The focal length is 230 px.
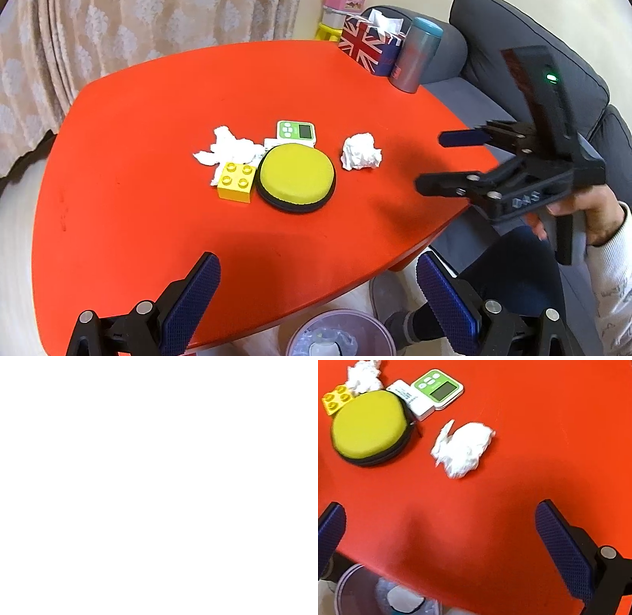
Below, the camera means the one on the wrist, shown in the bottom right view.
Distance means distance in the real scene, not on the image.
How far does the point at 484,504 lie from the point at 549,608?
4.04 inches

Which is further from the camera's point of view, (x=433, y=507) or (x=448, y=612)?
(x=448, y=612)

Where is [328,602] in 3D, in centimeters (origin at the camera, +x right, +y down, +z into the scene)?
(-41.2, 37.6, 54.6)

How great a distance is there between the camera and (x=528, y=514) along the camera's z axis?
7.39 inches

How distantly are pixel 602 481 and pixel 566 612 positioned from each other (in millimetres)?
119

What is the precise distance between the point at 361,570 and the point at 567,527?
467 mm

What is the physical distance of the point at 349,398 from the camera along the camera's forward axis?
200mm

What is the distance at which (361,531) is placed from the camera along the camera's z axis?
0.577 ft

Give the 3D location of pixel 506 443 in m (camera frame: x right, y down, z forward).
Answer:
(0.029, -0.039, 0.209)

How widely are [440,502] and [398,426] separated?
0.071 m

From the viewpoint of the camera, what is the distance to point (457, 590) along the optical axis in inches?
6.51

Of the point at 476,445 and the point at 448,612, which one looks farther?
the point at 448,612

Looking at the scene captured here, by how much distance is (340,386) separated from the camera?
20.2cm

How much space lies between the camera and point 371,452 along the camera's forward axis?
17.5cm

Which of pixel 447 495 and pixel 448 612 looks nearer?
pixel 447 495

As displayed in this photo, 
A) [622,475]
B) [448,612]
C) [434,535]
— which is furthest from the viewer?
[448,612]

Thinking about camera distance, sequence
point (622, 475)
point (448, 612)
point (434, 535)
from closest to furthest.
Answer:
1. point (434, 535)
2. point (622, 475)
3. point (448, 612)

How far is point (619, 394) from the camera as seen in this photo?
238 mm

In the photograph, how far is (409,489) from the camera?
191 mm

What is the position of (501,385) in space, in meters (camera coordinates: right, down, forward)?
(0.031, -0.107, 0.233)

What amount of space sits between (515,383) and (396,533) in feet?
0.632

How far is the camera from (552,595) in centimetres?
16.5

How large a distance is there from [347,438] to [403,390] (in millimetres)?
82
